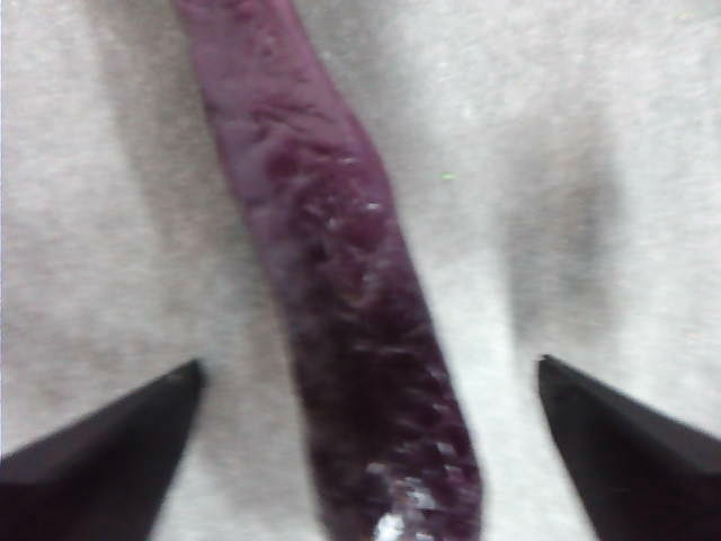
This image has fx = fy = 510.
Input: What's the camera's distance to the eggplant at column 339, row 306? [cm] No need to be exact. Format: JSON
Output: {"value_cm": 11}
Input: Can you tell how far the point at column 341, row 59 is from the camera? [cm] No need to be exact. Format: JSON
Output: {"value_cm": 14}
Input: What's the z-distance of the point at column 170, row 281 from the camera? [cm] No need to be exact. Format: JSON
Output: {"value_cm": 14}
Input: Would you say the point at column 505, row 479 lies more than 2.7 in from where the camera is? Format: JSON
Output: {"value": true}
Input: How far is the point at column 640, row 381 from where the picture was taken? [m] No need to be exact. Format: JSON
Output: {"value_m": 0.16}
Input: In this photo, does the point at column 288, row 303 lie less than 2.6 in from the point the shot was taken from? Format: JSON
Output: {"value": false}
